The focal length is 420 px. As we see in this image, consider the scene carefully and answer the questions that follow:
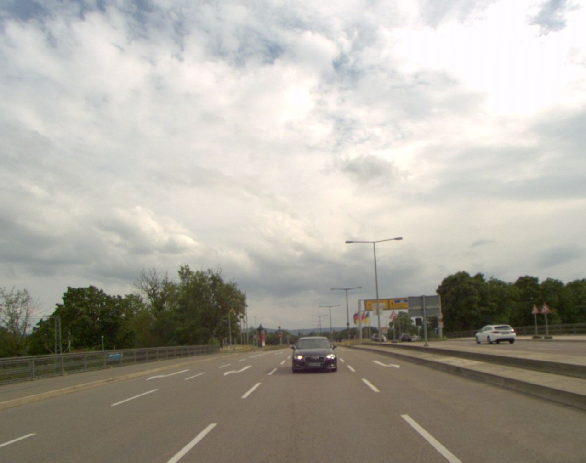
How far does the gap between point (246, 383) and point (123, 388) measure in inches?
181

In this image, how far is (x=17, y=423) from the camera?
892 centimetres

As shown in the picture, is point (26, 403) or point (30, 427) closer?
point (30, 427)

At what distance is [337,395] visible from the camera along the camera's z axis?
1050 centimetres

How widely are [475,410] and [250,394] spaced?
592 centimetres

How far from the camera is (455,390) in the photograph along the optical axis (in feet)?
34.4

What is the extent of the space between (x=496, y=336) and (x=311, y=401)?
24.9m

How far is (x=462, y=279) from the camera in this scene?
73360mm

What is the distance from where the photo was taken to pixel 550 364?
1092 centimetres

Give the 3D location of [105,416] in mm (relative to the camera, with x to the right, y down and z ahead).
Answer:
(-4334, 4210, 9102)

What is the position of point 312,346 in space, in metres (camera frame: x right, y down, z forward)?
(0.92, 5.18, 18.44)

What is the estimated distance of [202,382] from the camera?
14806 mm

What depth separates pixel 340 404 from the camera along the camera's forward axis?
29.9 ft

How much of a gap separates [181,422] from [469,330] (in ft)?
245

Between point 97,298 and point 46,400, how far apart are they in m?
65.2

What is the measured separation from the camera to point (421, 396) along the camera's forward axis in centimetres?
965

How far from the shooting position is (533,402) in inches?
326

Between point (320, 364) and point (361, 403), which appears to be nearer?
point (361, 403)

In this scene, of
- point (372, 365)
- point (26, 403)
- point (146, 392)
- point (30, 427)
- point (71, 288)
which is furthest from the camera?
point (71, 288)

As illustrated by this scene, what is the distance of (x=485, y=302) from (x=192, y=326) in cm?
5123

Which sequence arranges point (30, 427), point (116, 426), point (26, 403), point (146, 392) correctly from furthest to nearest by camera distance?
point (146, 392) → point (26, 403) → point (30, 427) → point (116, 426)

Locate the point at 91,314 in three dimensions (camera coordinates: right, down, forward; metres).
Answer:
(-35.40, 14.59, 73.52)

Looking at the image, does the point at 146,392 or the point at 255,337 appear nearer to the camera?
the point at 146,392
